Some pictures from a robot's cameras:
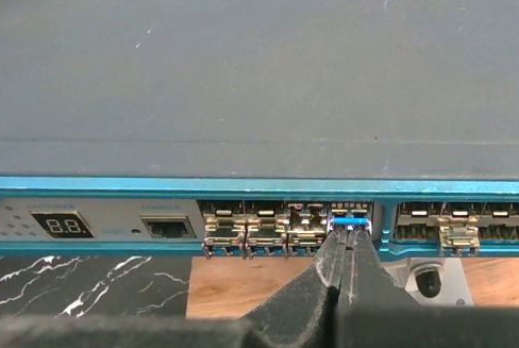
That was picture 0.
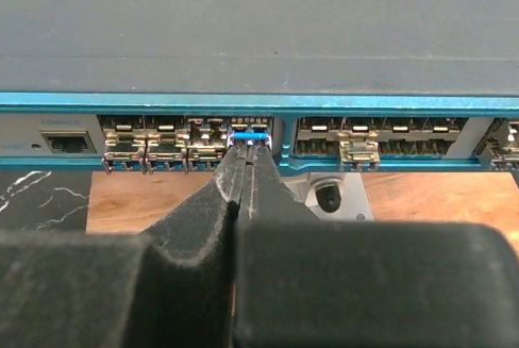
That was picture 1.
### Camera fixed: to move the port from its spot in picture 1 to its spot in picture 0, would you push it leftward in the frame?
No

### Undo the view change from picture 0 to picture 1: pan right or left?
Left

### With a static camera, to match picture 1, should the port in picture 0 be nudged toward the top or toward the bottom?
Toward the top

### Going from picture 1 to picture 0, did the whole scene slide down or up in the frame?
Down

